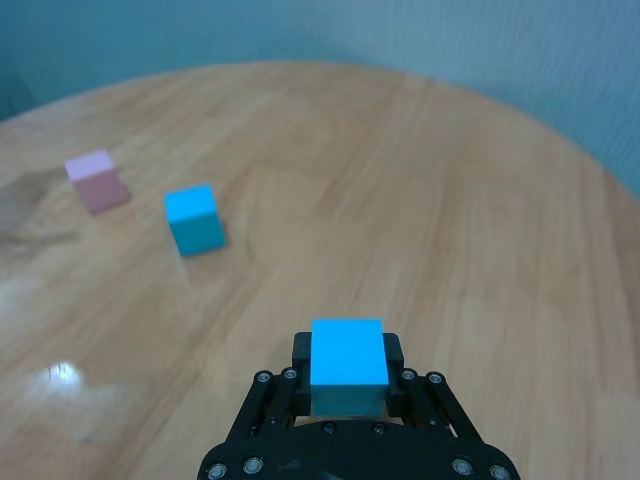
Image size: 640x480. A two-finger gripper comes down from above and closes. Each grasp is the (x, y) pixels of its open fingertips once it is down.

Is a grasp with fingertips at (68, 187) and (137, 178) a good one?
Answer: Yes

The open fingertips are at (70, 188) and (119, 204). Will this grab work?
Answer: Yes

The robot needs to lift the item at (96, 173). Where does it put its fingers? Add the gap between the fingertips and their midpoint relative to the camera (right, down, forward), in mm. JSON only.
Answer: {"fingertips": [[66, 203], [136, 179]], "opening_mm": 52, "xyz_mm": [-166, -39, 300]}

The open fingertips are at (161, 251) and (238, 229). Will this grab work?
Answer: Yes

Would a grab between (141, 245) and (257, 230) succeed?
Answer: Yes

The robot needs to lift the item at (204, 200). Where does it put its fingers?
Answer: [[158, 238], [236, 219]]

